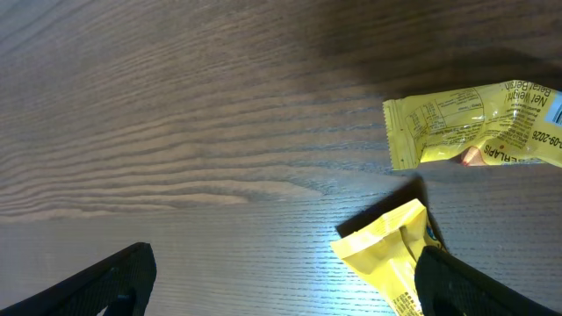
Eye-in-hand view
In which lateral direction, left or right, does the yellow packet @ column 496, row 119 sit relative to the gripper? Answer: right
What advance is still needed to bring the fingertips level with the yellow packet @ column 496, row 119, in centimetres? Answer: 6.3 centimetres
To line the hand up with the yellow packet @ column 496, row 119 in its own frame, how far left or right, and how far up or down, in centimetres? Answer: right 10.6 centimetres / up 2.8 centimetres
